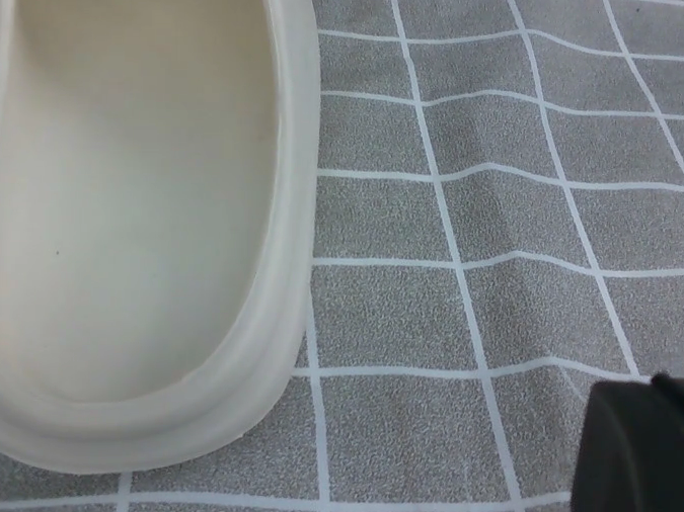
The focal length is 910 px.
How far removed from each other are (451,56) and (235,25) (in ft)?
0.32

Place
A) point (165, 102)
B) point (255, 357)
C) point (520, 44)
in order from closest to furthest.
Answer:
point (255, 357)
point (165, 102)
point (520, 44)

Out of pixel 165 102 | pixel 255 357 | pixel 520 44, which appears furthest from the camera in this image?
pixel 520 44

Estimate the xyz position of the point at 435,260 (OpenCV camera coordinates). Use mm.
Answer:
(28, 1, 277)

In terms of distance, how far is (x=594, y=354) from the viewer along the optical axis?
26.5 cm

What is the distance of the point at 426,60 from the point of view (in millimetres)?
344

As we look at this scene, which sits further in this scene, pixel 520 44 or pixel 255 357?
pixel 520 44

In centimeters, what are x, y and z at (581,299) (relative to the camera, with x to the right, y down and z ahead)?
(7.1, 1.3, 27.7)

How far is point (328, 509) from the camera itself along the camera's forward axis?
220mm

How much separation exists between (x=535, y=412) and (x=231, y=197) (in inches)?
3.99

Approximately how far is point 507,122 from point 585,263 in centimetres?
6.5

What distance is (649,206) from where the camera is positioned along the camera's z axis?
31.0cm

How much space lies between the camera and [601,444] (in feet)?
0.36

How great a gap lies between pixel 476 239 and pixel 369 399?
0.231 feet

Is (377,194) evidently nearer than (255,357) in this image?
No

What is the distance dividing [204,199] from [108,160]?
0.099ft

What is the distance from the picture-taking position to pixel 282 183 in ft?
0.76

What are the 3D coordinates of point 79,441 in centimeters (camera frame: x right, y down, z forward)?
(-5.8, 4.1, 20.1)

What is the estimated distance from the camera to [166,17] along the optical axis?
0.29m

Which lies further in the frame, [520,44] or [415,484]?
[520,44]

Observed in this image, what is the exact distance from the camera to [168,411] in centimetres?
20.0

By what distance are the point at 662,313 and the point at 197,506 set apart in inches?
5.90

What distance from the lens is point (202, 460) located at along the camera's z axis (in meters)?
0.22
